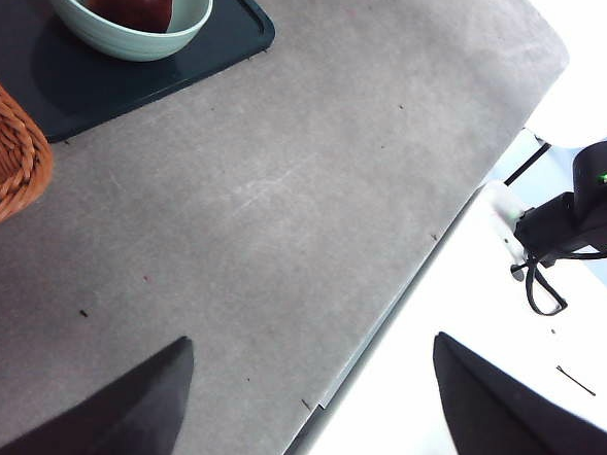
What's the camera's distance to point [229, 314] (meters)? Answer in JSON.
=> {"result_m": 0.331}
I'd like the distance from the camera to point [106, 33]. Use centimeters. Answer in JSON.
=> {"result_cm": 33.0}
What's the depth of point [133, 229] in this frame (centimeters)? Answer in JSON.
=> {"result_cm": 32.5}
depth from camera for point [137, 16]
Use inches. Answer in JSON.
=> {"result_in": 13.8}
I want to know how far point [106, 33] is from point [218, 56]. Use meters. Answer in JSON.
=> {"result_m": 0.115}
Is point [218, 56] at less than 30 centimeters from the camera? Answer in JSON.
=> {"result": false}
